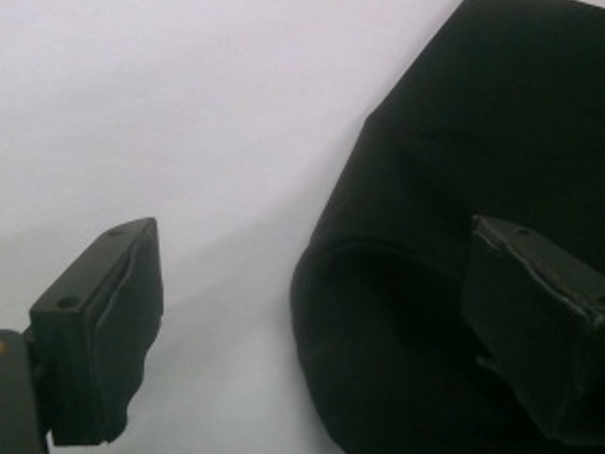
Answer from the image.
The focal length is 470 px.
Quick one: depth of the bare table @ 29,123?
[A] 56 mm [B] 142 mm [C] 89 mm [D] 35 mm
=> B
Quick one: depth of pixel 69,132?
[A] 228 mm [B] 357 mm [C] 145 mm [D] 92 mm
=> C
Quick one: depth of the black cloth @ 545,143?
[A] 64 mm [B] 203 mm [C] 114 mm
=> B
Quick one: depth of pixel 543,192?
[A] 190 mm [B] 388 mm
=> A
Quick one: depth of pixel 181,125?
[A] 158 mm [B] 339 mm
=> A
Quick one: depth of pixel 593,364?
[A] 31 mm [B] 20 mm [C] 69 mm [D] 46 mm
=> C
